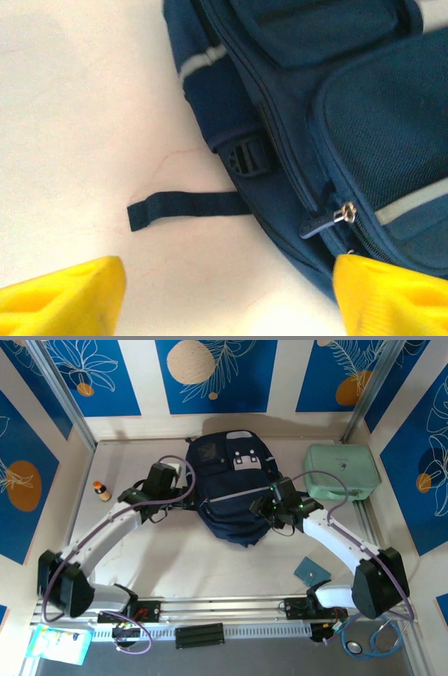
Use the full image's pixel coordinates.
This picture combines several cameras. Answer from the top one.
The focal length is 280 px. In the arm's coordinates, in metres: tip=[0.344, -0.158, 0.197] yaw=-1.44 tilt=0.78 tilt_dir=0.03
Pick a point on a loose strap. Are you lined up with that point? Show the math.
Loose strap: at (185, 207)
Going straight down, the gripper lands at: (212, 259)
Gap right in the picture ≈ -0.027 m
Gap up in the picture ≈ 0.048 m
Picture right, in the arm's axes = (cos(yaw), sin(yaw)) = (cos(-1.44), sin(-1.44)) = (0.130, -0.991)
Picture up, in the arm's axes = (-sin(yaw), cos(yaw)) = (0.991, 0.130)
Move = gap right × picture right + gap up × picture up = -0.027 × (0.130, -0.991) + 0.048 × (0.991, 0.130) = (0.044, 0.033) m
New position = tip + move = (0.344, -0.158) + (0.044, 0.033) = (0.388, -0.125) m
Distance to move = √(0.044² + 0.033²) = 0.055 m
Lined up (within 0.02 m)? 0.055 ≥ 0.02, so no
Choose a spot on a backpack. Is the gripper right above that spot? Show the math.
Backpack: at (350, 105)
Going straight down, the gripper lands at: (212, 259)
Gap right in the picture ≈ 0.091 m
Gap up in the picture ≈ 0.102 m
Picture right, in the arm's axes = (cos(yaw), sin(yaw)) = (cos(-1.44), sin(-1.44)) = (0.130, -0.991)
Picture up, in the arm's axes = (-sin(yaw), cos(yaw)) = (0.991, 0.130)
Move = gap right × picture right + gap up × picture up = 0.091 × (0.130, -0.991) + 0.102 × (0.991, 0.130) = (0.113, -0.077) m
New position = tip + move = (0.344, -0.158) + (0.113, -0.077) = (0.457, -0.235) m
Distance to move = √(0.113² + (-0.077)²) = 0.137 m
Lined up (within 0.02 m)? 0.137 ≥ 0.02, so no
